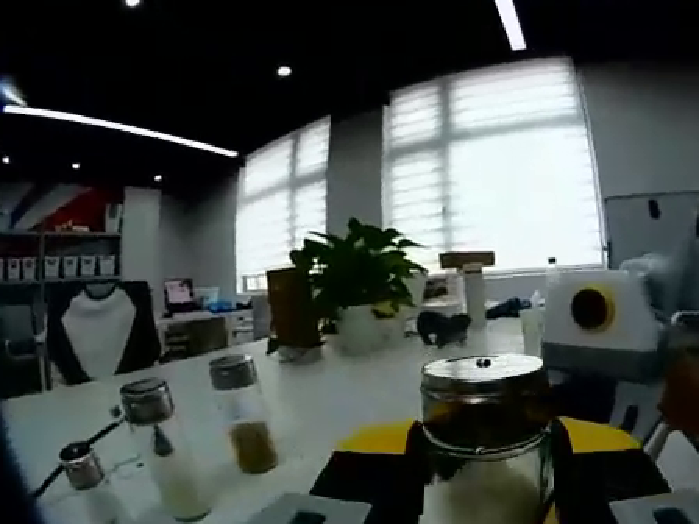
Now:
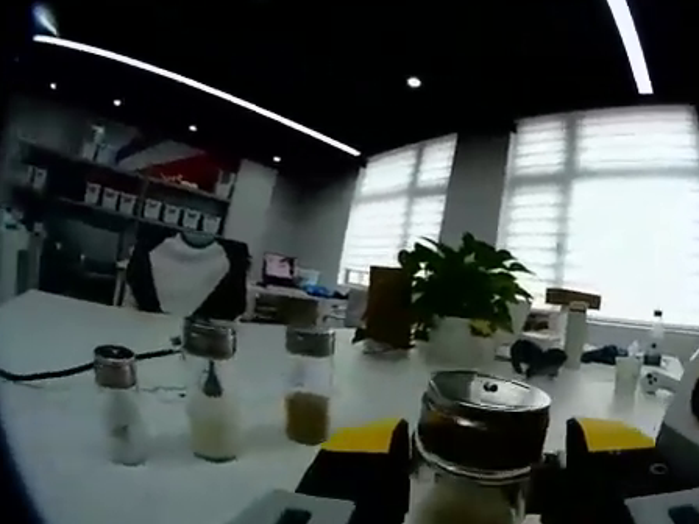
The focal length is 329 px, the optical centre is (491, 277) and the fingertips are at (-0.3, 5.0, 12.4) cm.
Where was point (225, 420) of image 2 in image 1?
[186, 473]
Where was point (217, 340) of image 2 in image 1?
[155, 404]
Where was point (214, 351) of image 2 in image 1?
[157, 416]
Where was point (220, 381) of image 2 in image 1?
[169, 439]
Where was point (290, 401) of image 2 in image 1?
[234, 435]
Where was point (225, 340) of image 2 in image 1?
[162, 401]
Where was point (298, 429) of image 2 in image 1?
[249, 460]
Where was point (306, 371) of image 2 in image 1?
[239, 403]
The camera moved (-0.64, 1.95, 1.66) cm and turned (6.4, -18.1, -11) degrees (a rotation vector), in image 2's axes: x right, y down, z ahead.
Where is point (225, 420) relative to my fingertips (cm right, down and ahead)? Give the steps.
Same point in image 1: (186, 473)
Lens distortion: too large to triangulate
Estimated depth ≈ 18.9 cm
Right of the camera ≈ -22.5 cm
Down from the camera ≈ 12.0 cm
Offset = (right, down, depth) - fingertips = (-22.5, 12.0, 18.9) - (-0.3, 5.0, 12.4) = (-22.2, 7.0, 6.5) cm
Is that point where the fingertips would close? no
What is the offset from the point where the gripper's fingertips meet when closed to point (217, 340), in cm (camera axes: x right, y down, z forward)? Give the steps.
Same point in image 1: (155, 404)
Lens distortion: too large to triangulate
Estimated depth ≈ 19.0 cm
Right of the camera ≈ -21.8 cm
Down from the camera ≈ 5.0 cm
Offset = (right, down, depth) - fingertips = (-21.8, 5.0, 19.0) - (-0.3, 5.0, 12.4) = (-21.5, 0.0, 6.6) cm
Is that point where the fingertips would close? no
